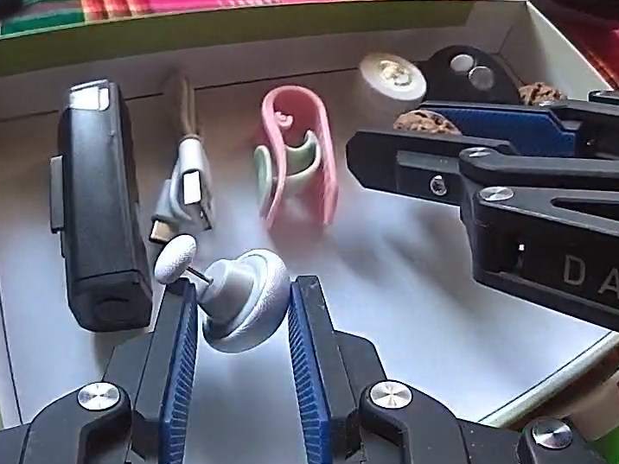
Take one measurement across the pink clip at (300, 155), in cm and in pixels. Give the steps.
Physical size ≈ 2.5 cm
Endpoints: (255, 158), (335, 154)
Size in the image = √((335 − 255)² + (158 − 154)²) = 80 px
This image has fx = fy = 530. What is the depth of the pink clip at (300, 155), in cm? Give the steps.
Distance = focal length × physical size ÷ size in the image = 530 × 2.5 ÷ 80 = 16.6 cm
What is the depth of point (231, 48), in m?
0.185
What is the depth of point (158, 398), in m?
0.077
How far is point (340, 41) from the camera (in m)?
0.202
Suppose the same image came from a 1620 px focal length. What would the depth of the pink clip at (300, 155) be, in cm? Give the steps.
Distance = focal length × physical size ÷ size in the image = 1620 × 2.5 ÷ 80 = 50.6 cm
